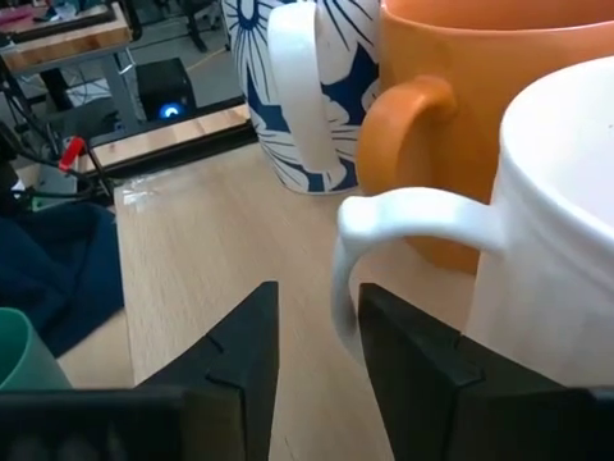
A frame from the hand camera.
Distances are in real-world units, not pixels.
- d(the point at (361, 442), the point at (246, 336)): 7.6 cm
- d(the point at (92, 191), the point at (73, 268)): 13.5 cm
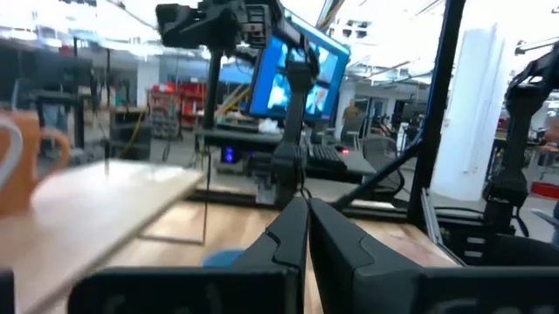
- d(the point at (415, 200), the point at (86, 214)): 74.1 cm
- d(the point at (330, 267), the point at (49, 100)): 418.7 cm
